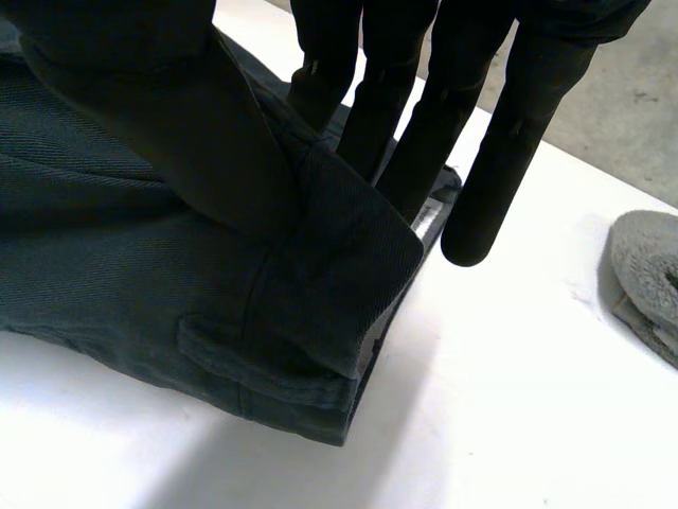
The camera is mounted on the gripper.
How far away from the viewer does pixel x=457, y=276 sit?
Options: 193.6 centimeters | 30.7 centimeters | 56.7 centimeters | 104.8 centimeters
30.7 centimeters
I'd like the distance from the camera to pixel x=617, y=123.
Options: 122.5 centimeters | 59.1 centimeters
59.1 centimeters
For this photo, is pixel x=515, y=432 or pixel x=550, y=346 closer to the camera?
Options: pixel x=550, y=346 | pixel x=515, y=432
pixel x=515, y=432
